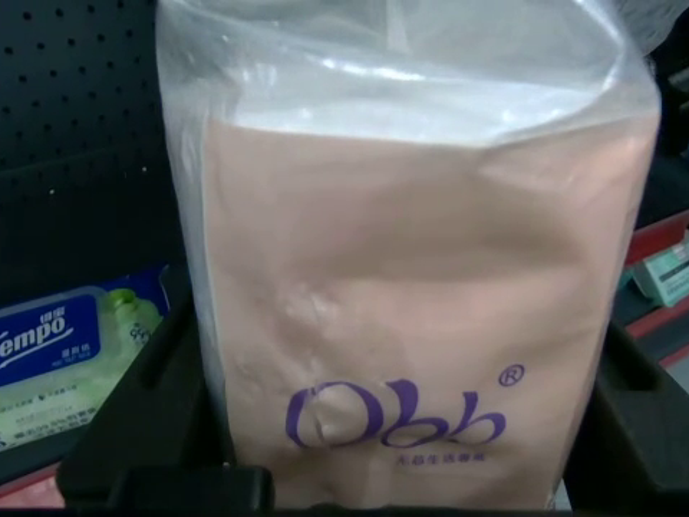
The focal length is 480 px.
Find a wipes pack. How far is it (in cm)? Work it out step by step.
Position in the image: (9, 372)
Endpoints: (6, 307), (36, 438)
Size in the image = sqrt((36 - 6)^2 + (438 - 307)^2) = 134 px
Physical size ≈ 10.0 cm
Depth = focal length * physical size / size in the image = 480 * 10.0 / 134 = 35.8 cm
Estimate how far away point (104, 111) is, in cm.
43.9
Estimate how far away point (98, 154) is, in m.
0.46
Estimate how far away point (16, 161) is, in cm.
43.7
